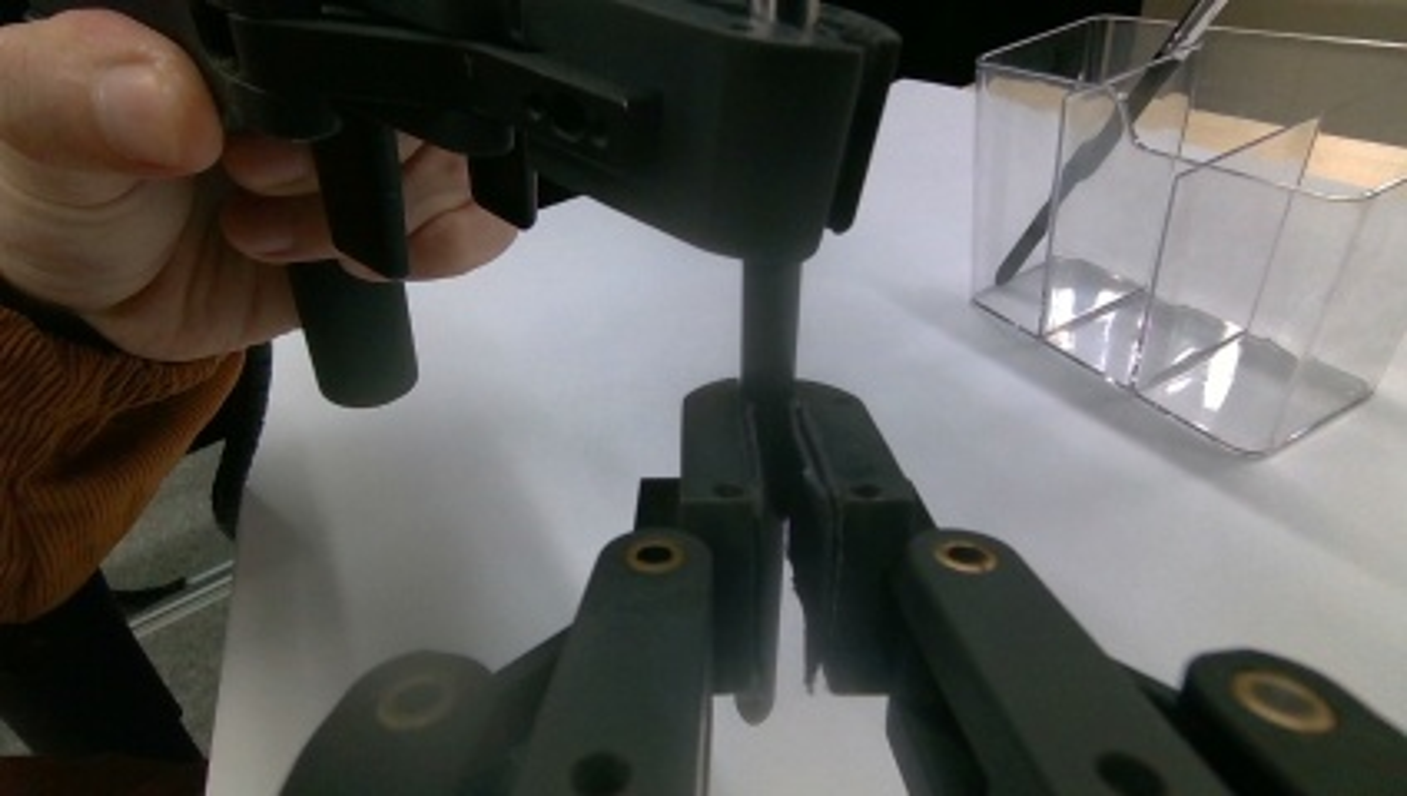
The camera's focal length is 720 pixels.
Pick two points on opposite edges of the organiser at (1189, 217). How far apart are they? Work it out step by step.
Actual span ≈ 12.3 cm
Edge pixels: (1187, 421), (1194, 47)
Apparent span = √((1194 - 1187)² + (421 - 47)²) = 374 px
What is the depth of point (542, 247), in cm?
44.4
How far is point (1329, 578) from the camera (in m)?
0.184
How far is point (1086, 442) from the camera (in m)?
0.235
